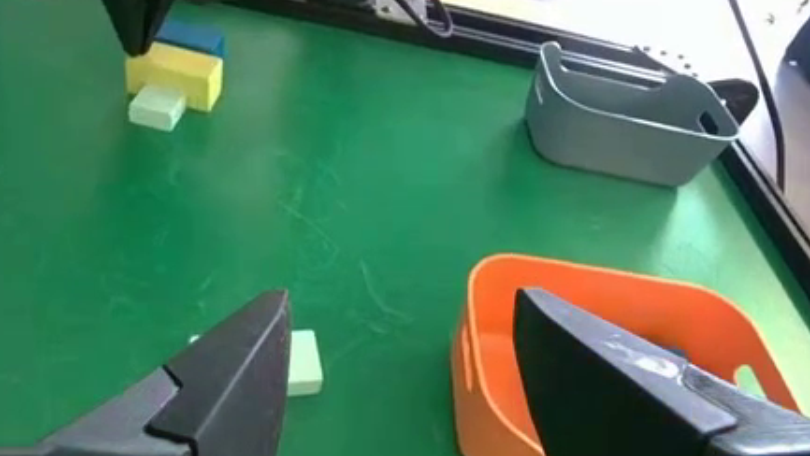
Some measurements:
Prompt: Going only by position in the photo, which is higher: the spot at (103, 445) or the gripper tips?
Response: the gripper tips

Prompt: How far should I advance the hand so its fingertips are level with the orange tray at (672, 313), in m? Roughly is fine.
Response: around 0.19 m

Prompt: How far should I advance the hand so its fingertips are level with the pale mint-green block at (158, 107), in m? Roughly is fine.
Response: around 0.31 m

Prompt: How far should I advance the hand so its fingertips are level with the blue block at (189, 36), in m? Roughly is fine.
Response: around 0.37 m

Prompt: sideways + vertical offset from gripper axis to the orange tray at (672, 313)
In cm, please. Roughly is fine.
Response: right by 15 cm, then down by 10 cm

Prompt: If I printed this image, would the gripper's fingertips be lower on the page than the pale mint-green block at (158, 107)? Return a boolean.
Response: true

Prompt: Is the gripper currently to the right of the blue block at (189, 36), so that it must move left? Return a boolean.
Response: true

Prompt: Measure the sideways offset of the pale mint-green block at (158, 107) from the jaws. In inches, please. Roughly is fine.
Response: left by 6 in

